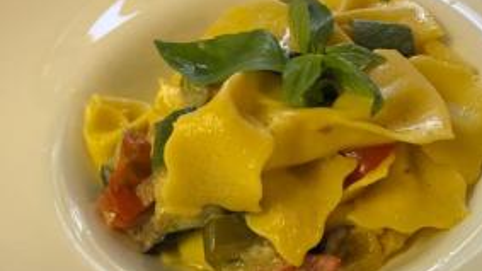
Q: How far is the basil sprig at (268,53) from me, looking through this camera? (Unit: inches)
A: 16.8 inches
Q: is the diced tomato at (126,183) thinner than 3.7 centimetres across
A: Yes
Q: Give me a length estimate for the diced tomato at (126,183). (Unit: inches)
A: 1.3 inches
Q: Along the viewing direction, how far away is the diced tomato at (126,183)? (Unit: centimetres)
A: 45.7 centimetres
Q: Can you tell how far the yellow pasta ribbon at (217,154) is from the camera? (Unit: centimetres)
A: 42.4 centimetres
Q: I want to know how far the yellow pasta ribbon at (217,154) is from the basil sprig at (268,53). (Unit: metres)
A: 0.036 metres
